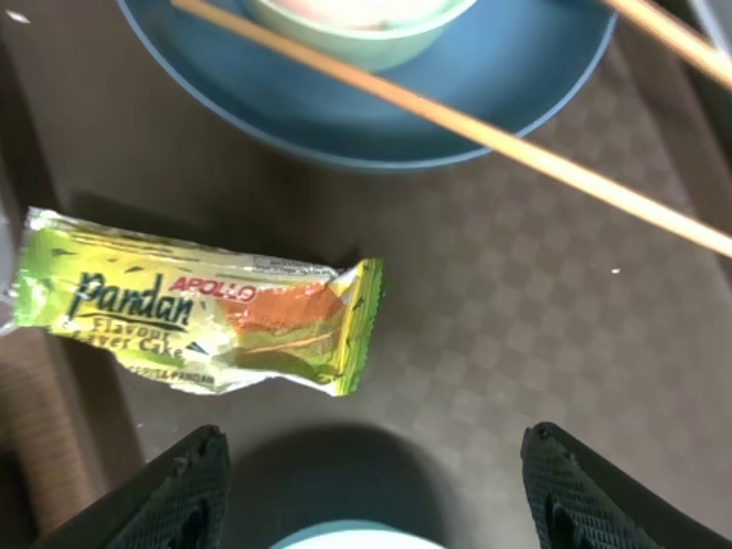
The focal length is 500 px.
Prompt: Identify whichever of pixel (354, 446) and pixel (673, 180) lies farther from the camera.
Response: Farther: pixel (673, 180)

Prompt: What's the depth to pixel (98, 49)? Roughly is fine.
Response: About 8 inches from the camera.

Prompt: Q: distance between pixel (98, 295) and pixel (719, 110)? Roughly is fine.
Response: 11 inches

